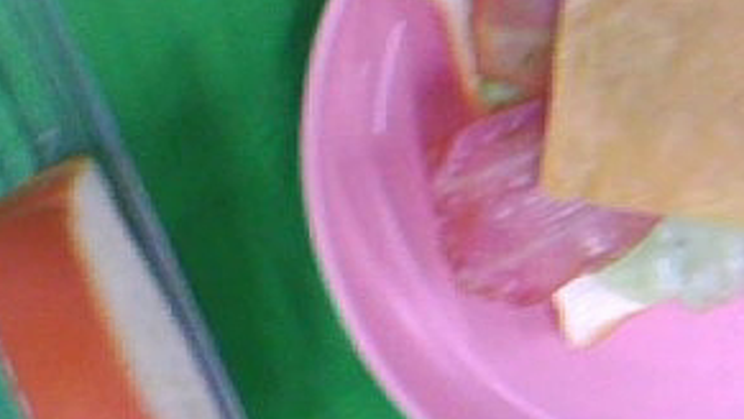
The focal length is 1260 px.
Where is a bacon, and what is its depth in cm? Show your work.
Pixel: (512, 241)
Opposite edges: (451, 145), (579, 273)
Apparent size = √((579 − 451)² + (273 − 145)²) = 181 px
Physical size ≈ 4.5 cm
Depth = focal length × physical size ÷ apparent size = 1260 × 4.5 ÷ 181 = 31.3 cm
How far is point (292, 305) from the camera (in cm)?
34.5
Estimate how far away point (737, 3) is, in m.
0.31
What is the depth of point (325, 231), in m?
0.31
